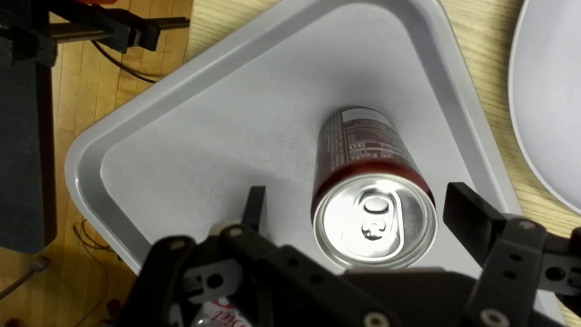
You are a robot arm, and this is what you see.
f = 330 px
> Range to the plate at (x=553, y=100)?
21.7 cm.
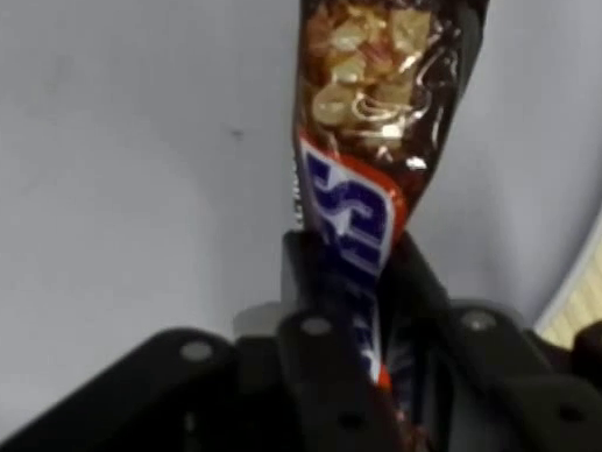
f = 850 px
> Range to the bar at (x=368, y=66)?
14.3 cm.
